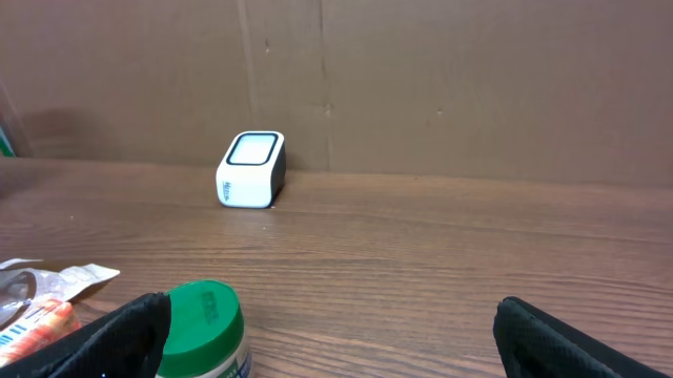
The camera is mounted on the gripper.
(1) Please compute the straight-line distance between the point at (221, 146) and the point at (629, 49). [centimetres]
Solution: Approx. 68.3 cm.
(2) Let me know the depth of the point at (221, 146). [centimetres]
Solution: Approx. 69.4 cm.
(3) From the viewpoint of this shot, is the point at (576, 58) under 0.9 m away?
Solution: Yes.
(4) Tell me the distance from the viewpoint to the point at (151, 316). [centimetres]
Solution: Approx. 8.8 cm.
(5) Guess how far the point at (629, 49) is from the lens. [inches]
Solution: Approx. 18.3 in.
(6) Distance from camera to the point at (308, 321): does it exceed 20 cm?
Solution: Yes.
